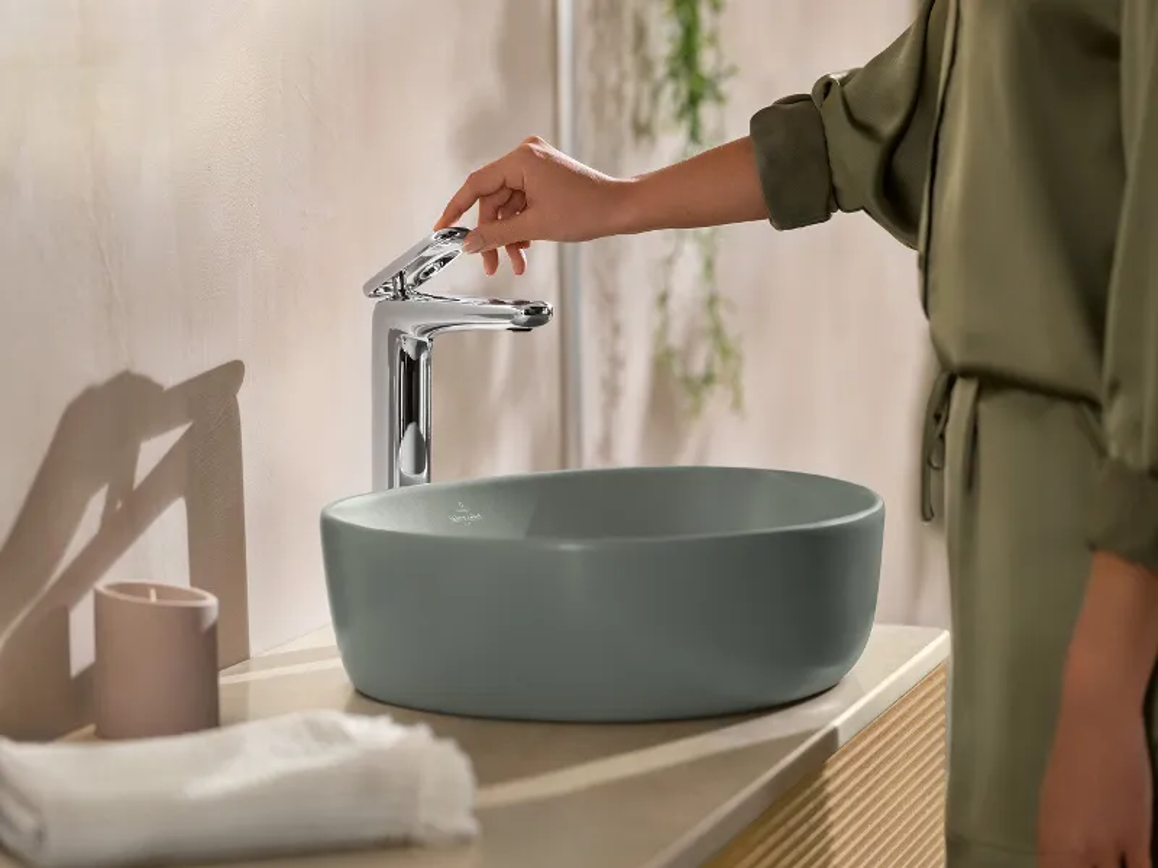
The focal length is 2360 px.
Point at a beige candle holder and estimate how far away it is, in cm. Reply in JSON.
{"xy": [155, 660], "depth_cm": 170.2}
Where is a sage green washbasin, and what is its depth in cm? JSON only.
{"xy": [604, 593], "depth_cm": 173.5}
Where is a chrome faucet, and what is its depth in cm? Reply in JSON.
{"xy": [413, 349], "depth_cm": 204.1}
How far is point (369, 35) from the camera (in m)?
2.168
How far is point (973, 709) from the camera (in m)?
1.673
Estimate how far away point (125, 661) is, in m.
1.707
